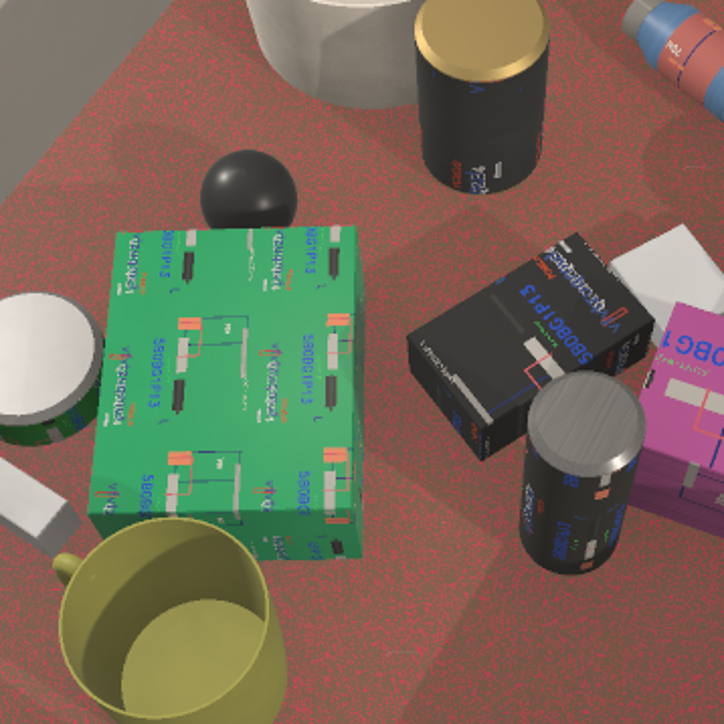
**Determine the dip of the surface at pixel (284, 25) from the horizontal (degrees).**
86°

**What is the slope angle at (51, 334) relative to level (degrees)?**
0°

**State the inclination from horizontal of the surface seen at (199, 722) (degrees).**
90°

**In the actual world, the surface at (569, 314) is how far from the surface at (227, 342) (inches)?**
7.3 inches

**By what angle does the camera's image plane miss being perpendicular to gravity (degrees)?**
30°

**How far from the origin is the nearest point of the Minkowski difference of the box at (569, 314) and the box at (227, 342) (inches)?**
1.0 inches

